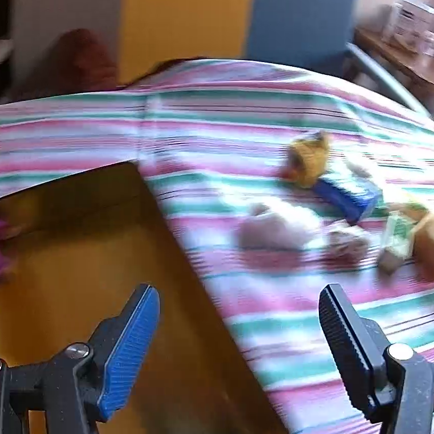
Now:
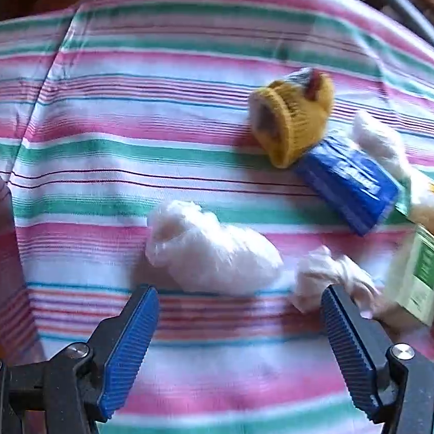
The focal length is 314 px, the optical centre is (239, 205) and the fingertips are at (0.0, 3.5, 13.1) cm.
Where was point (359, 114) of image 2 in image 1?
[346, 156]
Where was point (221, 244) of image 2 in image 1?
[288, 218]
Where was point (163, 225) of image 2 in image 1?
[255, 208]
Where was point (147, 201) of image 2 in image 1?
[237, 205]
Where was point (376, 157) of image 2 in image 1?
[362, 178]
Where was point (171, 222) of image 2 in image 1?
[258, 206]
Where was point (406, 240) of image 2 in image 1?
[384, 223]
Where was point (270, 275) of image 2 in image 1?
[313, 234]
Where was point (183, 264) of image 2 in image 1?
[268, 229]
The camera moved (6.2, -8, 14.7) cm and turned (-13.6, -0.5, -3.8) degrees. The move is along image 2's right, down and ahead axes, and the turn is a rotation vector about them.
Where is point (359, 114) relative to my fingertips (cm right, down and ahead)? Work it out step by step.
Same point in image 1: (346, 156)
Lens distortion: too large to triangulate
Depth by eye ≈ 24.9 cm
Right of the camera ≈ 10.4 cm
Down from the camera ≈ -7.8 cm
From the fingertips = (right, down, depth) − fingertips = (10.4, -7.8, 24.9) − (0.0, 3.5, 13.1) = (10.4, -11.3, 11.8) cm
Between the fingers? no
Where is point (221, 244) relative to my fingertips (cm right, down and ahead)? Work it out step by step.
Same point in image 1: (288, 218)
Lens distortion: small
With the camera's turn undone = (288, 218) rotated by (13.6, 0.5, 3.8) degrees = (293, 146)
Disparity in y = 146 − 244 = -98 px
Pixels from centre = 146 − 205 = -59 px
Depth = (focal length × move down − pixels from centre × move ahead) / disparity = (314 × (-8) − (-59) × 14.7) / (-98) = (-2512 − (-867.3)) / (-98) = -1644.7 / (-98) = 16.8 cm
Right of the camera = (x − centre x) × depth / focal length = (221 − 239) × 16.8 / 314 = -1.0 cm
Down from the camera = (y − centre y) × depth / focal length = (244 − 205) × 16.8 / 314 = 2.1 cm
From the fingertips = (right, down, depth) − fingertips = (-1.0, 2.1, 16.8) − (0.0, 3.5, 13.1) = (-1.0, -1.4, 3.7) cm
Between the fingers? no
